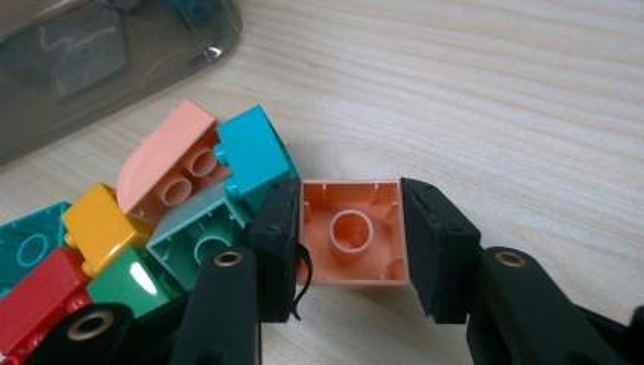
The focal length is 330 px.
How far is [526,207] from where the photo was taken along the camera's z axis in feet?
0.395

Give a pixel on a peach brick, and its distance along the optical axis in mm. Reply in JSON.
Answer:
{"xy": [350, 231], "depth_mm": 97}

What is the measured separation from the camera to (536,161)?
0.126 metres

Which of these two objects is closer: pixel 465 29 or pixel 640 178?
pixel 640 178

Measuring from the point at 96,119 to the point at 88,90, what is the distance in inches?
1.04

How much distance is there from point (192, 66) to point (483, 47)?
0.485ft

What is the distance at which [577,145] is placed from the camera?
4.94 inches

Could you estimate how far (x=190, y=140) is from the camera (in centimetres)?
12.4

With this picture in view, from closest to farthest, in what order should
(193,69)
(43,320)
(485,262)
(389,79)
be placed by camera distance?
1. (485,262)
2. (43,320)
3. (389,79)
4. (193,69)

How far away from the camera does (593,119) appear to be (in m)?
0.128

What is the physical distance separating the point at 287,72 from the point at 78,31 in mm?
160

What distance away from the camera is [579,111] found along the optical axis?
0.130 metres

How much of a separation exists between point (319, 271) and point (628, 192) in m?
0.113

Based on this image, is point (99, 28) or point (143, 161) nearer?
point (143, 161)

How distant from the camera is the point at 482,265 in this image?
0.067m

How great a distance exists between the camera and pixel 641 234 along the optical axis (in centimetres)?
11.0

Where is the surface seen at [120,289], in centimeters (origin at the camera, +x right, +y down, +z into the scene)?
(-6.4, 3.4, 10.5)

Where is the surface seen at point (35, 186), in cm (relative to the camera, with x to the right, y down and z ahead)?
(-15.2, 0.2, 17.5)
